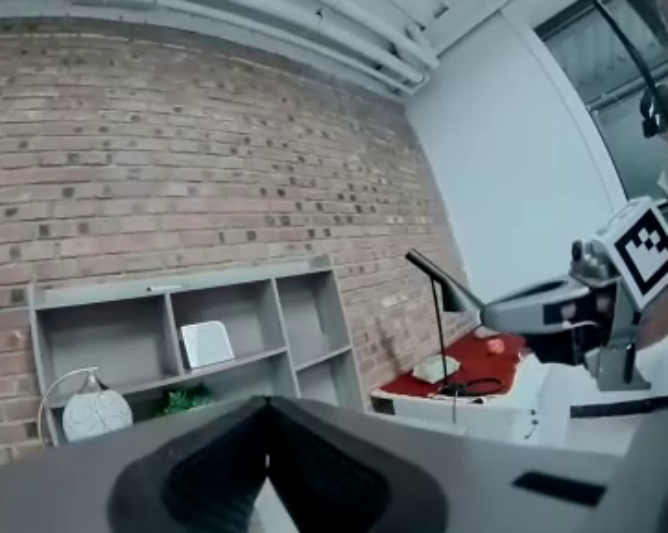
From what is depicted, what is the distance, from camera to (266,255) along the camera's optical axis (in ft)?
3.192

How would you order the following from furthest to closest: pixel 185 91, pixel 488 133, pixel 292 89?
pixel 488 133
pixel 292 89
pixel 185 91

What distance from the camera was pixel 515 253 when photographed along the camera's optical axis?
1.900 m

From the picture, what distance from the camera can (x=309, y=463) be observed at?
7.9 centimetres

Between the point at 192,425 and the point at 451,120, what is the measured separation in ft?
8.211

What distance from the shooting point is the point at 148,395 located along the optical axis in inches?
23.82

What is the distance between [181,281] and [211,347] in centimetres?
22.5

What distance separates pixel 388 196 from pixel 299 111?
27.08 inches

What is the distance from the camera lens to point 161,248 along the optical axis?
0.720 m

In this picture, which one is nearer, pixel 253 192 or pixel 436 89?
pixel 253 192

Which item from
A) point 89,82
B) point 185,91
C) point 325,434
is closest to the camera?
point 325,434

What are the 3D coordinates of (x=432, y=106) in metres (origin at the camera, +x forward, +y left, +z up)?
(2.118, -0.854, 1.284)

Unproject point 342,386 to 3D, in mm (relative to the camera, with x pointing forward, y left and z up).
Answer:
(1001, -42, -441)

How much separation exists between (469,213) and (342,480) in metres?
2.295

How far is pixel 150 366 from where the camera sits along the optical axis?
2.021ft

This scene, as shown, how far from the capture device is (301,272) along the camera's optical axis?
0.891 metres

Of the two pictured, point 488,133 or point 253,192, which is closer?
point 253,192

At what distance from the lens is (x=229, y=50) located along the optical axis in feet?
3.648

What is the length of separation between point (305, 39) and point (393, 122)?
3.085ft

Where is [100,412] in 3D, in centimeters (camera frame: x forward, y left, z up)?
(33.9, 38.5, -26.3)

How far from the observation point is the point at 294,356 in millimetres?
939

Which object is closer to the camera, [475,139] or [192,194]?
[192,194]

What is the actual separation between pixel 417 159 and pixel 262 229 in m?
1.565
